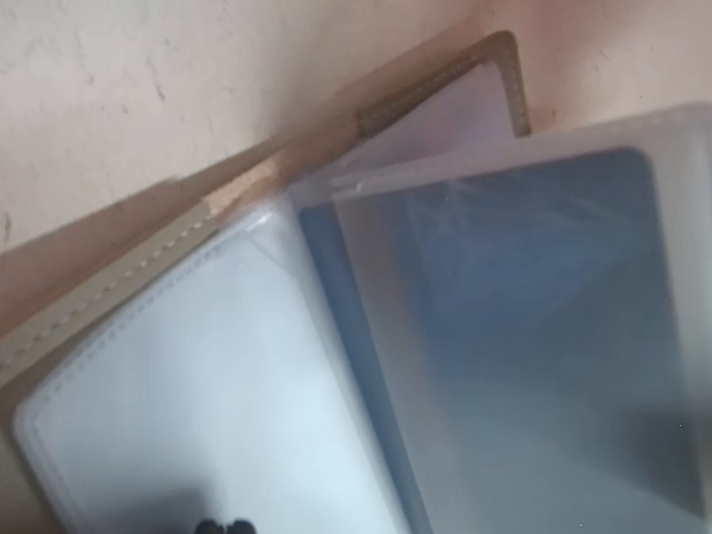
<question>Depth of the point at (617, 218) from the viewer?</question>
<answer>Depth: 9.2 centimeters.</answer>
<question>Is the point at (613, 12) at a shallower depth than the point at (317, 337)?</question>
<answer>Nope</answer>
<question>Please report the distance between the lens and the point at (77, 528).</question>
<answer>I'd say 8.1 centimeters.</answer>
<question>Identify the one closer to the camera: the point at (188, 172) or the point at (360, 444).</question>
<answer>The nearer one is the point at (188, 172).</answer>
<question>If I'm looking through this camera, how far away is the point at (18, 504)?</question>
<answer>Roughly 7.4 centimeters.</answer>
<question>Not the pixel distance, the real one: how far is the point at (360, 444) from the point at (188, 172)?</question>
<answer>Approximately 6.7 centimeters.</answer>
